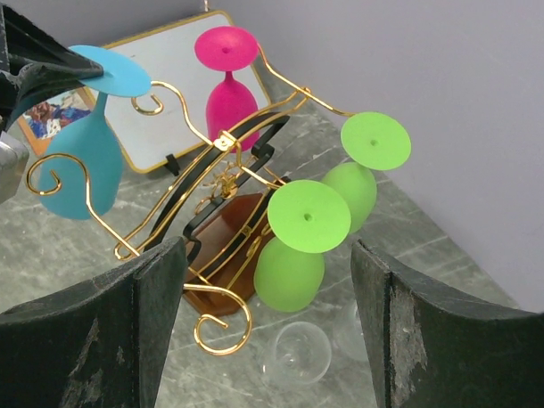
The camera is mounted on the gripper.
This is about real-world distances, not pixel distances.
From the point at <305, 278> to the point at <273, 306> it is 71 millimeters.
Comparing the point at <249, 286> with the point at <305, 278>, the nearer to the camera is the point at <305, 278>.
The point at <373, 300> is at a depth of 112 millimeters.
